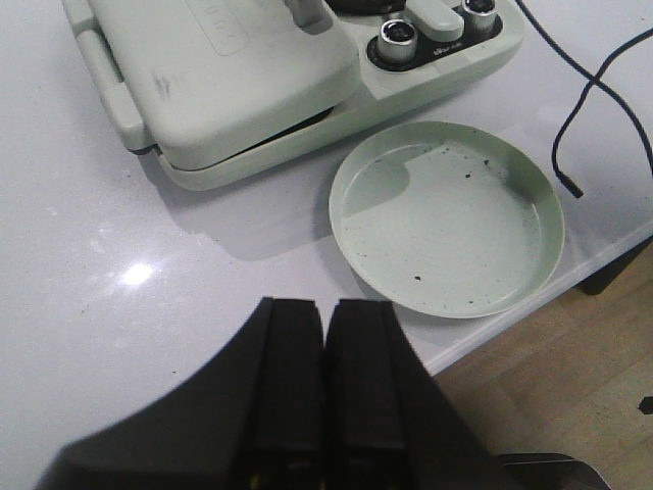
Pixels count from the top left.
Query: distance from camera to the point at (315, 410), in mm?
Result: 79
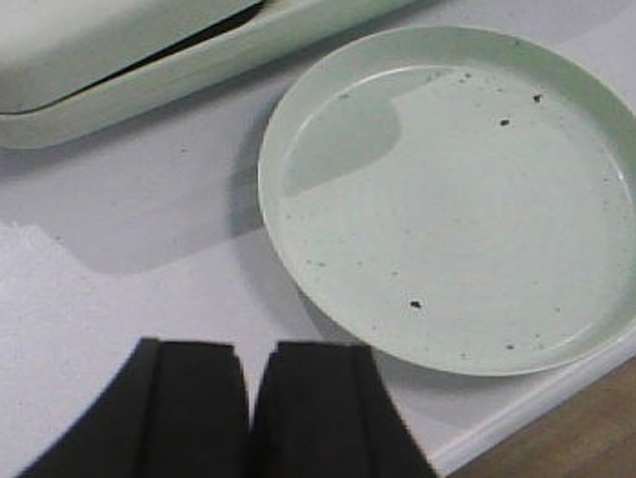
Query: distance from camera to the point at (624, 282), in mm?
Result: 395
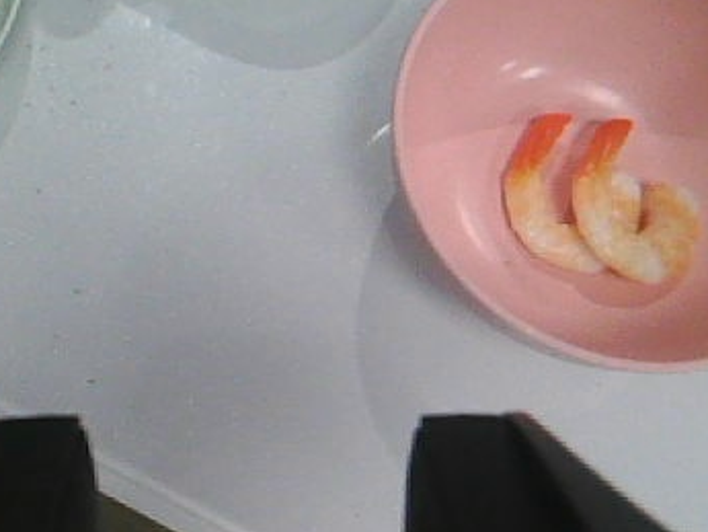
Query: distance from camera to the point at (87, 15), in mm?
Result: 345
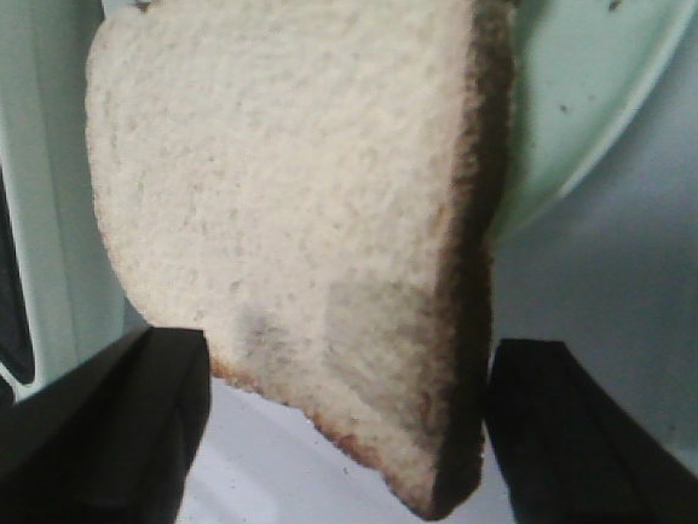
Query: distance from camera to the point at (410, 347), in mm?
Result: 113
